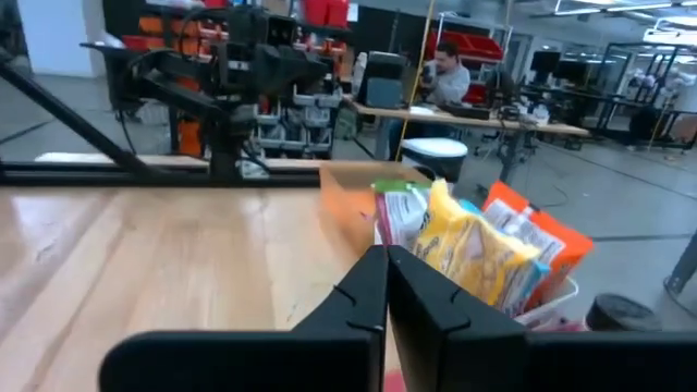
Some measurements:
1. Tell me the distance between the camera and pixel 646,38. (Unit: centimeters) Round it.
About 453 centimetres
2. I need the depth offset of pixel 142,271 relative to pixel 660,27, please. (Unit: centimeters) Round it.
About -404 centimetres
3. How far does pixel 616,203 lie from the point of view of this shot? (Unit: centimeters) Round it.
About 345 centimetres
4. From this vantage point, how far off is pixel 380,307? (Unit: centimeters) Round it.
About 7 centimetres
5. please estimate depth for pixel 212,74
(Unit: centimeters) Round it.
About 59 centimetres
